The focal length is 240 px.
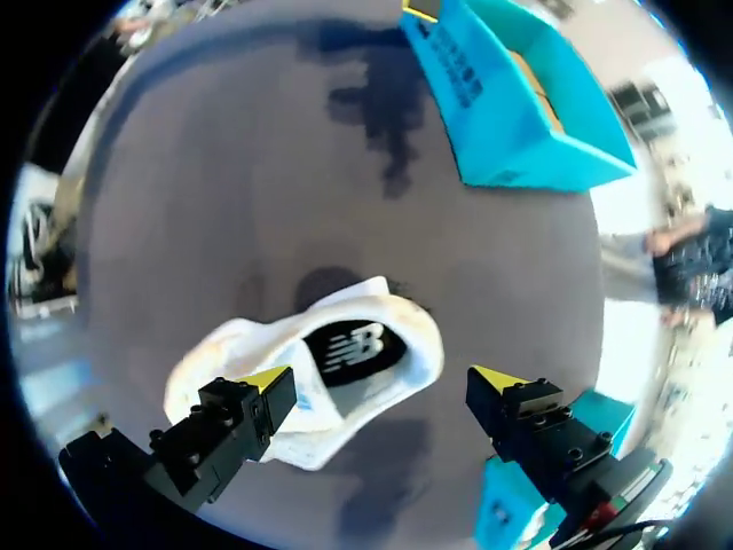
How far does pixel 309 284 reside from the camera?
0.230 m

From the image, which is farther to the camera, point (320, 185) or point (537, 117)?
point (320, 185)

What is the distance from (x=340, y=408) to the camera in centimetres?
16.1

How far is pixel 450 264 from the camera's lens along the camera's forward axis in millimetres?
260

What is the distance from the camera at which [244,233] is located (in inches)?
8.45

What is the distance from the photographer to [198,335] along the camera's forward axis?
20.3 cm

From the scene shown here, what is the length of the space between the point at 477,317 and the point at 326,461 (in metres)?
0.258

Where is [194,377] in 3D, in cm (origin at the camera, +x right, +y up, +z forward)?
(-15.9, -8.1, 14.6)

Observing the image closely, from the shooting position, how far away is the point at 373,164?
24.1 centimetres

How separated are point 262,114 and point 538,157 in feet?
1.007

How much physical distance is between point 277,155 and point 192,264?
15.1cm

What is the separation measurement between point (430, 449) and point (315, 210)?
0.326 metres

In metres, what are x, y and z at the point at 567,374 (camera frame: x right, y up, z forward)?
(0.333, -0.167, 0.317)

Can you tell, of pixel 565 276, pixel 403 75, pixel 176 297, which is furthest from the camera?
pixel 565 276

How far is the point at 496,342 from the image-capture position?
276 millimetres

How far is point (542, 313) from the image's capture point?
294 millimetres

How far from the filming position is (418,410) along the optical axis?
256 mm

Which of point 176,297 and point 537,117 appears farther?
point 176,297

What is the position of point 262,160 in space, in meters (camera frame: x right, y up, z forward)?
(-0.131, 0.132, 0.216)

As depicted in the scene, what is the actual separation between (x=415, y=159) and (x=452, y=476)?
448mm

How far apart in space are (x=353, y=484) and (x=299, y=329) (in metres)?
0.265

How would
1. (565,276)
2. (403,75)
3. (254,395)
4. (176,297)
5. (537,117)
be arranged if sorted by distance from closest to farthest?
(254,395), (537,117), (176,297), (403,75), (565,276)

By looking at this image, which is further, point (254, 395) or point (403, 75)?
point (403, 75)
